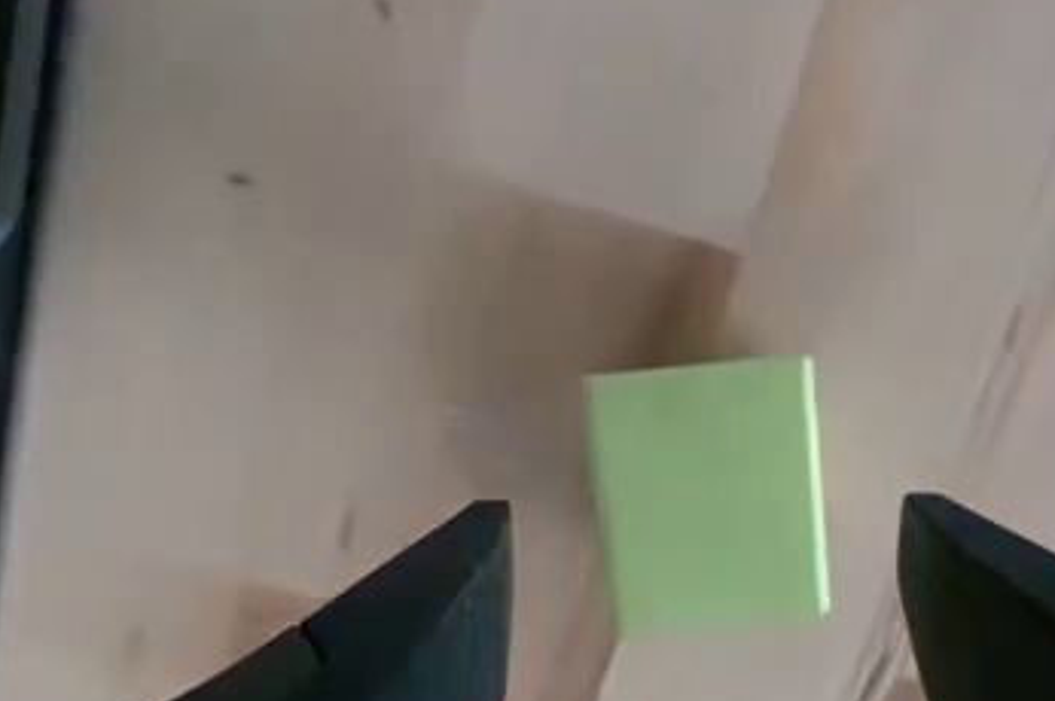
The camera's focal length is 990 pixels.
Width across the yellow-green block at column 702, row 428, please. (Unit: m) Around 0.029m, I'd say.
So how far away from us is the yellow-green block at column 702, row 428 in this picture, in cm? Maybe 12.7cm.
